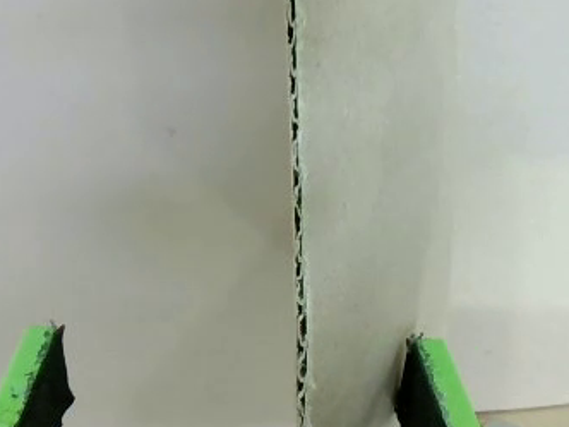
(1) Is distance camera to the point at (77, 153) smaller than 0.14 metres? Write 1 for yes and 0 for no.
Solution: 0
(2) i need the depth for the point at (221, 57)
Answer in m.
Solution: 0.282 metres
(3) Depth estimate for the point at (280, 309), please. Answer in m.
Solution: 0.314 metres
(4) Can you measure the point at (280, 309) to the point at (77, 153)? Answer in m.
Solution: 0.128 metres
(5) What's the z-distance of the point at (477, 103) from the camera? Answer in m.
Solution: 0.285 metres
